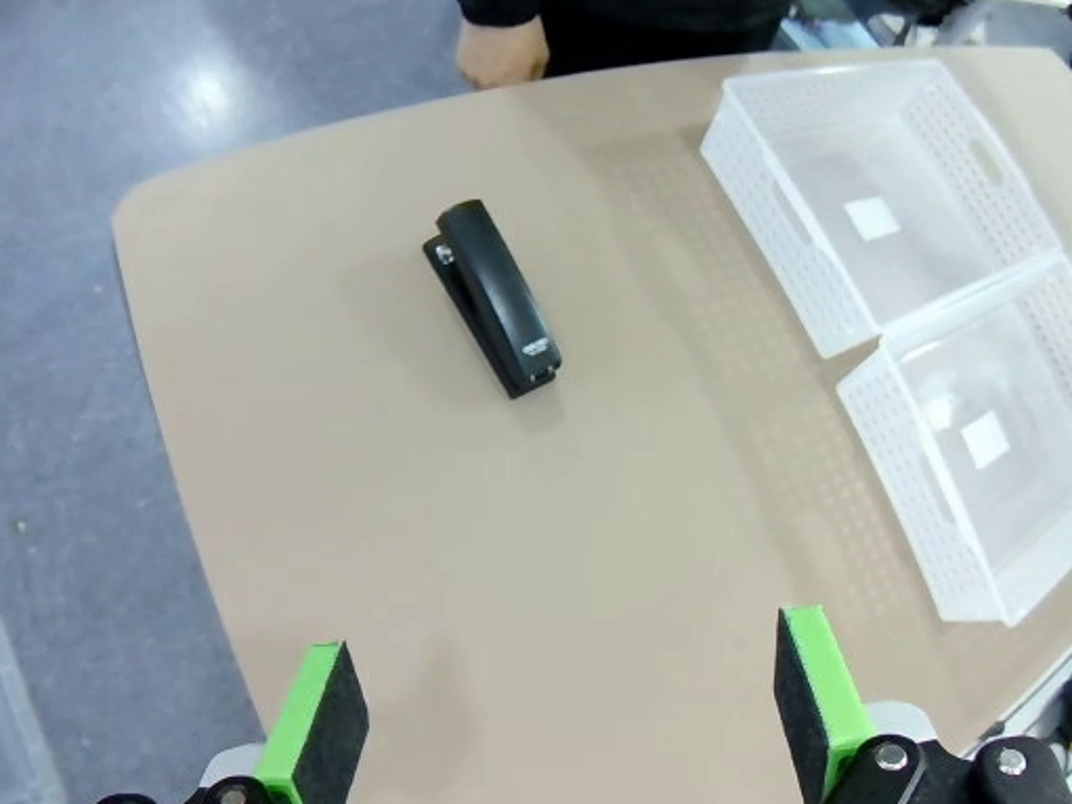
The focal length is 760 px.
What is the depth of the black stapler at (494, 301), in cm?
44.9
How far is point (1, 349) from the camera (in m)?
1.323
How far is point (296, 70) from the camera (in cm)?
162.6
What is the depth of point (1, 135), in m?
1.461
